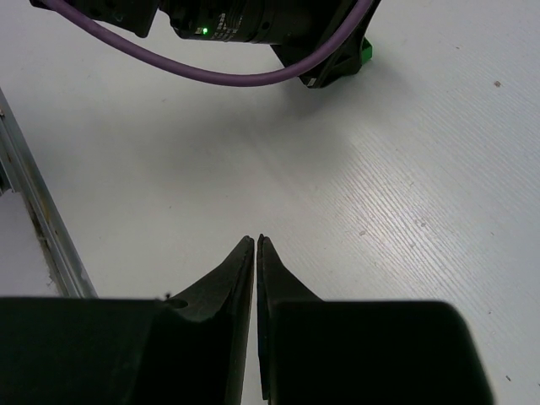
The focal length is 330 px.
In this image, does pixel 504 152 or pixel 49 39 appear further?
pixel 49 39

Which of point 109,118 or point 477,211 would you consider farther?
point 109,118

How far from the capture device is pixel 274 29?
0.792 feet

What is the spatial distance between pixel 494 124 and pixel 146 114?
1.303 feet

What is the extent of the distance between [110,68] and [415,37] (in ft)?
1.315

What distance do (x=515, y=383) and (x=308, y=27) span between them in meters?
0.331

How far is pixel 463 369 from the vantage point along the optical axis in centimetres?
3.1

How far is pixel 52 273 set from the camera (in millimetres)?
414

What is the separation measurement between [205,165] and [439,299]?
280 mm

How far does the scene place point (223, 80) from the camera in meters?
0.211

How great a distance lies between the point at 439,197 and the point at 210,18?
0.251m

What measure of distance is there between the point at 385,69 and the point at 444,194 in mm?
149

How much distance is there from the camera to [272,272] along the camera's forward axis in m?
0.101

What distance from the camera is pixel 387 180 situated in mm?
330

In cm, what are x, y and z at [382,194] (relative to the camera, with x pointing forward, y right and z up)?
(32.8, 11.2, 1.3)

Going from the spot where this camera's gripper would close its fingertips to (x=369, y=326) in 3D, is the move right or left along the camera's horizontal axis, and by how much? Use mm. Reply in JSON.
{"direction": "right", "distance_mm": 16}

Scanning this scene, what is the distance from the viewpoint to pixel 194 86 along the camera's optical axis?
42.0cm

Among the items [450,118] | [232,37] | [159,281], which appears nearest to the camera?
[232,37]

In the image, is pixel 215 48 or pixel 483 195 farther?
pixel 215 48

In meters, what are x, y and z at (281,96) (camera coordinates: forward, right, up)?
(0.382, 0.013, 0.128)

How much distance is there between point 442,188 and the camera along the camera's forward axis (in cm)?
31.4

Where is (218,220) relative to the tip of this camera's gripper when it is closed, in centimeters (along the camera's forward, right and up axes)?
(22.0, -5.1, 0.2)

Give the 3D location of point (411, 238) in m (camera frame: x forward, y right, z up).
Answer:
(0.312, 0.134, -0.029)

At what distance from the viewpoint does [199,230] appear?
37.4 centimetres

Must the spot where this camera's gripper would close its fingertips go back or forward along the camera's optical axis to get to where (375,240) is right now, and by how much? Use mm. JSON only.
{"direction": "forward", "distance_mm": 171}

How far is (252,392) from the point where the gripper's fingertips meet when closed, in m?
0.079

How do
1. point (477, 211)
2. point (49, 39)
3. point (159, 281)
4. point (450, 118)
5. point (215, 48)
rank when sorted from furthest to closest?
point (49, 39)
point (215, 48)
point (159, 281)
point (450, 118)
point (477, 211)
